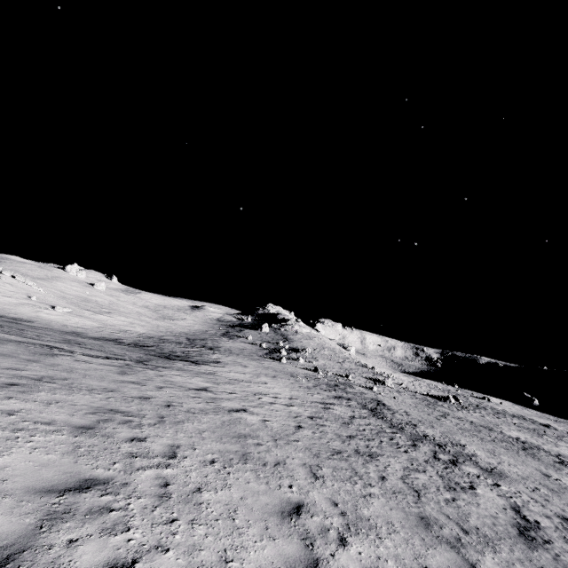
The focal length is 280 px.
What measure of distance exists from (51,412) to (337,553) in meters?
7.22

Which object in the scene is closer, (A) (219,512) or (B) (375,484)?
(A) (219,512)

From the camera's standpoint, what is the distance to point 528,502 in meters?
11.9

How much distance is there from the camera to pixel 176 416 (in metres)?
9.84

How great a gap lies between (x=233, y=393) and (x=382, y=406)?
19.5 meters

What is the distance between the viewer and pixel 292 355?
65188 mm

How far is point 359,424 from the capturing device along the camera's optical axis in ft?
59.3

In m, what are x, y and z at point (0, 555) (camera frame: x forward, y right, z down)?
(3.15, -3.15, 3.01)

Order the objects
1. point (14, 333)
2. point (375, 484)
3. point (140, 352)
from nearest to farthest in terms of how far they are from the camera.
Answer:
point (375, 484), point (14, 333), point (140, 352)

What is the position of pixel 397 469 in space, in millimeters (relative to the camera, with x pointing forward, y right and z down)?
(11492, 4579, 7488)

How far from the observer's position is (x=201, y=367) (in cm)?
2456

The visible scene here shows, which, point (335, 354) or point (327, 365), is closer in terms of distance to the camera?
point (327, 365)

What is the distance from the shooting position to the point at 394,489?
9.30m

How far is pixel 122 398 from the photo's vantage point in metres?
10.1

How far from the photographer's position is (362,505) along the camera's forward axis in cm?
742

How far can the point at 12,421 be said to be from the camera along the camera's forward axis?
19.7 feet

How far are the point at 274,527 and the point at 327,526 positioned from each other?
4.40 ft

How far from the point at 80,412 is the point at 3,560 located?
520cm

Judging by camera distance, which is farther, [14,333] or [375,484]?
[14,333]

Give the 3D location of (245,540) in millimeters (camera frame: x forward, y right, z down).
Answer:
(4730, -643, 4265)

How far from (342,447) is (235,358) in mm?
31536

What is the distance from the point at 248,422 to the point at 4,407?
7.87 metres

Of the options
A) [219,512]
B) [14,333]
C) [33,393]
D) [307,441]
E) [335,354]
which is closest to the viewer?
[219,512]
